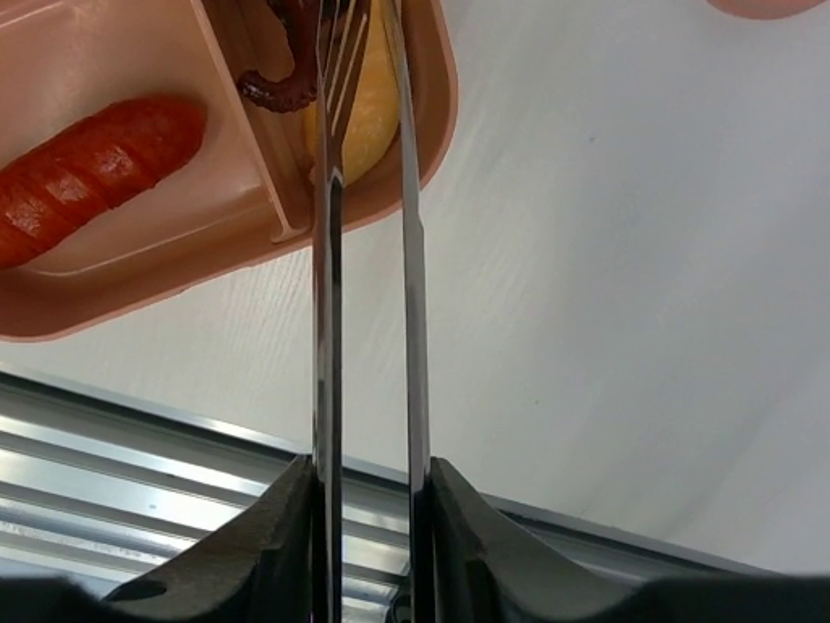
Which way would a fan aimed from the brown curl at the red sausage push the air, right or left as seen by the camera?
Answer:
left
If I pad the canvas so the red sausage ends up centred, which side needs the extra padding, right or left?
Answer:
left
